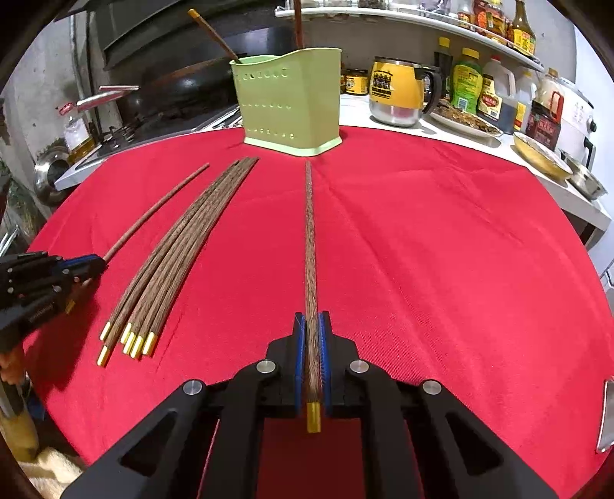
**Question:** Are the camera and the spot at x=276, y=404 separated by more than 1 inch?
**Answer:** Yes.

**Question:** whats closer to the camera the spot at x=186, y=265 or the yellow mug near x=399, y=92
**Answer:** Should be the spot at x=186, y=265.

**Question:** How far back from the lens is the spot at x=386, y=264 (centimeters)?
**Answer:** The depth is 15.8 centimeters.

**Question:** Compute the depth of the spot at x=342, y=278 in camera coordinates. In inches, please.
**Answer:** I'd say 6.0 inches.

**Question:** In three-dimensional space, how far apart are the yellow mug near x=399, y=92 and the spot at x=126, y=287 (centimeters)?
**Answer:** Roughly 45.8 centimeters.

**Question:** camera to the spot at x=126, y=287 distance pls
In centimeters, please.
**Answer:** Its depth is about 15.4 centimeters.

